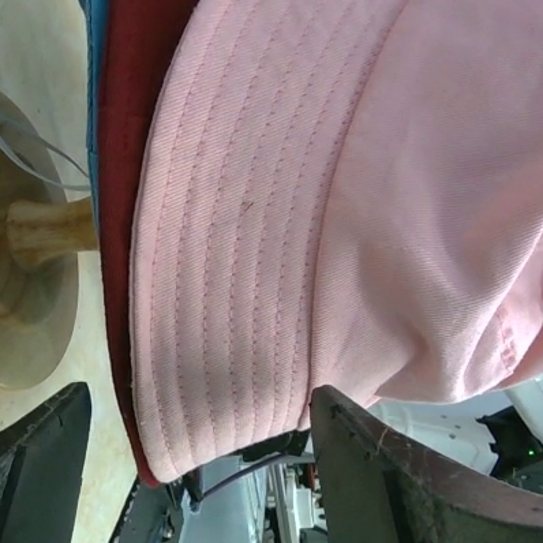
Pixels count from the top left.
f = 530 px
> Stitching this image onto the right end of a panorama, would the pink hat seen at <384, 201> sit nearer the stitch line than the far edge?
no
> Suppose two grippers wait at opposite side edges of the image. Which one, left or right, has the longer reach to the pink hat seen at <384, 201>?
left
